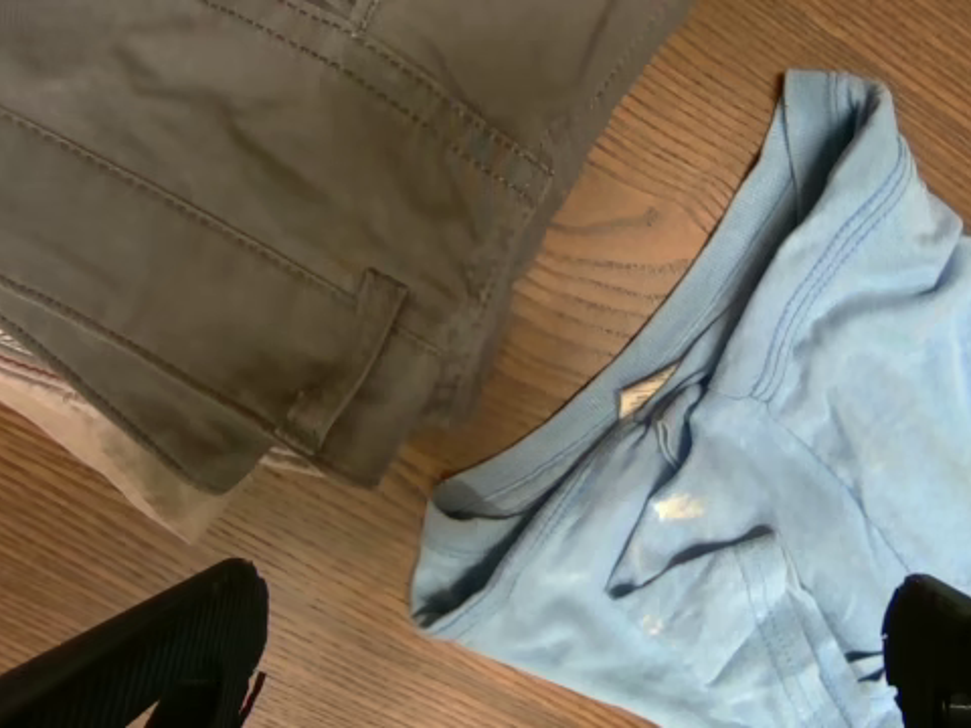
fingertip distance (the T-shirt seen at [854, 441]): 18.8 centimetres.
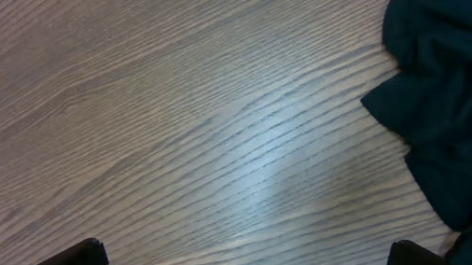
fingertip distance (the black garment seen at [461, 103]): 23.9 centimetres.
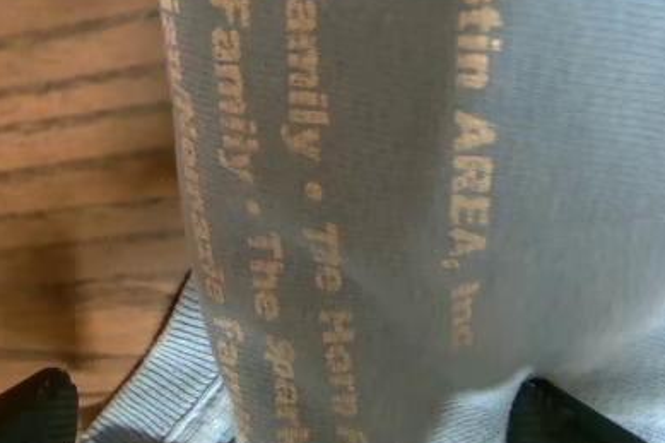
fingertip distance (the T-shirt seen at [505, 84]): 6.2 centimetres.
